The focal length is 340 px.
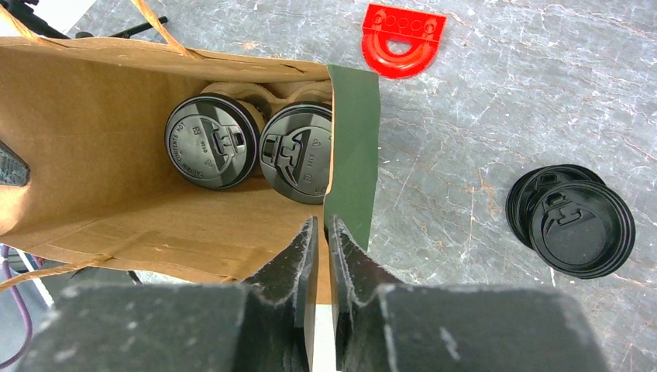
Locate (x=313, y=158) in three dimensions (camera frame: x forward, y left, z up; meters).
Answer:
(0.267, 0.011, 0.023)

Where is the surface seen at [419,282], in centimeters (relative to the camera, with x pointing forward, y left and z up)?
(38.2, -10.6, -10.9)

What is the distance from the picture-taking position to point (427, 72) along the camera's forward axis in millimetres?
411

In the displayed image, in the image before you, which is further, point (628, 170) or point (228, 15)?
point (228, 15)

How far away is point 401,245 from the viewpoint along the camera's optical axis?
0.391m

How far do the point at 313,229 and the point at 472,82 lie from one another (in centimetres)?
35.3

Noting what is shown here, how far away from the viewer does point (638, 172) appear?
13.83 inches

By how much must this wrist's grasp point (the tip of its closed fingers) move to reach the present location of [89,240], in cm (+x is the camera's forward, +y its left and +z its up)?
(6.4, 15.1, -1.8)

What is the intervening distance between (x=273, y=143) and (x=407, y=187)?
0.191m

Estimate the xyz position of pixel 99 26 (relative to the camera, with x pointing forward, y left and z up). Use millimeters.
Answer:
(528, 362, 255)

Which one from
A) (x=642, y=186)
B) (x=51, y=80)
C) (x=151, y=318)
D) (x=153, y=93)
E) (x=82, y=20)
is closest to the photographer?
(x=151, y=318)

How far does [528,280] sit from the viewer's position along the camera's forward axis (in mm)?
360

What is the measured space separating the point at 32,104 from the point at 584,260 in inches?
18.19

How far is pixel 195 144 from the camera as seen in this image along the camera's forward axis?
288mm

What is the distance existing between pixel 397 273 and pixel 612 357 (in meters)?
0.225

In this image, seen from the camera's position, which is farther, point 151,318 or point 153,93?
point 153,93

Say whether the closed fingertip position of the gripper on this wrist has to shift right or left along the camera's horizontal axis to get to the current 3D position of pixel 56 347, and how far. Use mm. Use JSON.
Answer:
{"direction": "left", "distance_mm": 23}

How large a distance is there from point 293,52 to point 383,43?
0.400 feet

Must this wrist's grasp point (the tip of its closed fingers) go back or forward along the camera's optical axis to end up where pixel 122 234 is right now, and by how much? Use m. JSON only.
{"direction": "forward", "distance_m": 0.075}

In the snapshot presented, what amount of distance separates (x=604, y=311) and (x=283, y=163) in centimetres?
36.0

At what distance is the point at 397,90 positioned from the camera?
1.365ft

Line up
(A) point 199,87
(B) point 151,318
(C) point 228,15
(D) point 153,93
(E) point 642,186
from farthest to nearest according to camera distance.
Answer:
1. (C) point 228,15
2. (E) point 642,186
3. (A) point 199,87
4. (D) point 153,93
5. (B) point 151,318

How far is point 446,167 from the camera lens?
39.2 cm

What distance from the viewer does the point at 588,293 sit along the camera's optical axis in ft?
1.138

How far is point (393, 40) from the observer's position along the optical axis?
0.423 m

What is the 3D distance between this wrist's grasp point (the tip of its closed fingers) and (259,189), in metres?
0.196
